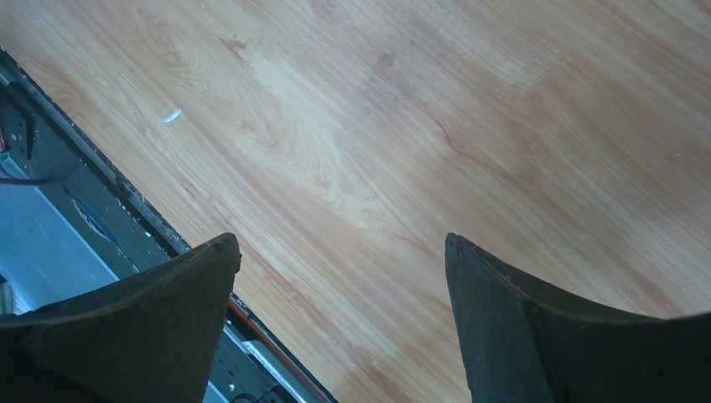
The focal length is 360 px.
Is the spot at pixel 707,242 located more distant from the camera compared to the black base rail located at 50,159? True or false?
False

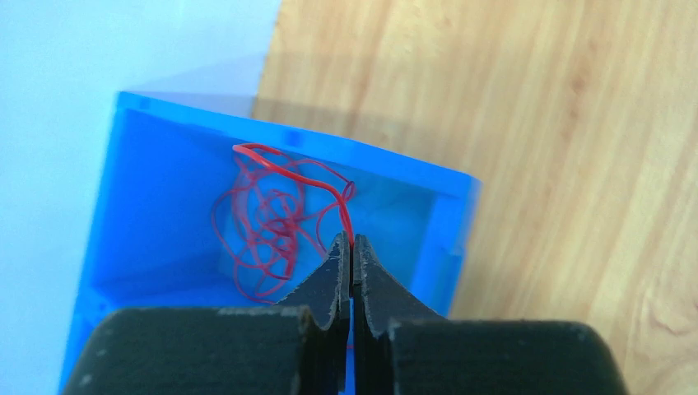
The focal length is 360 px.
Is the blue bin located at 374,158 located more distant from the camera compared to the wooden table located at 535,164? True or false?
False

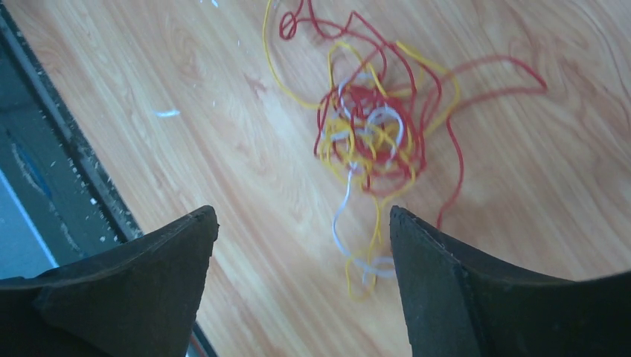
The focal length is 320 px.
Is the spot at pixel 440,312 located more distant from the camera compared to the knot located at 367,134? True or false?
False

